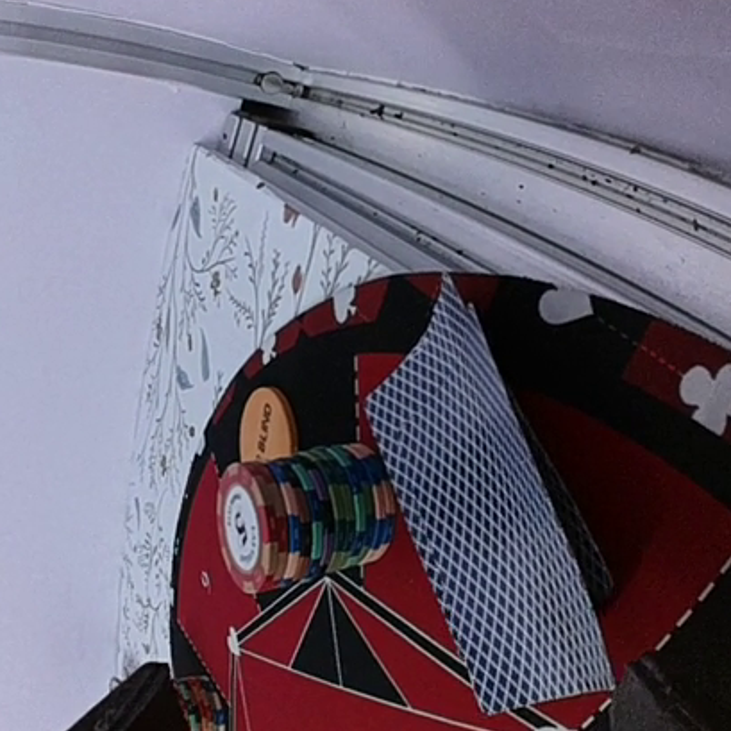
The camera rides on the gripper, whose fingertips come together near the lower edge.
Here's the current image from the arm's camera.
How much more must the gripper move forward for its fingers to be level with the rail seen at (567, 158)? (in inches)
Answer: 5.8
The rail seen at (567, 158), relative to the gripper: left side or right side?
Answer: right
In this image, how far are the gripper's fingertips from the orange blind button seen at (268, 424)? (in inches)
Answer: 6.3
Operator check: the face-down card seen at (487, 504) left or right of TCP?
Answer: right
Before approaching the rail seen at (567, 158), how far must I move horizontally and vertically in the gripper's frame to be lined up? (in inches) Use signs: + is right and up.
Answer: (2.4, 2.9)
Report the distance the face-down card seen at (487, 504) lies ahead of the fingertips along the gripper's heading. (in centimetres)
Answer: 4.6
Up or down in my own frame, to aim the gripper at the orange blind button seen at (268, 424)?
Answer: down
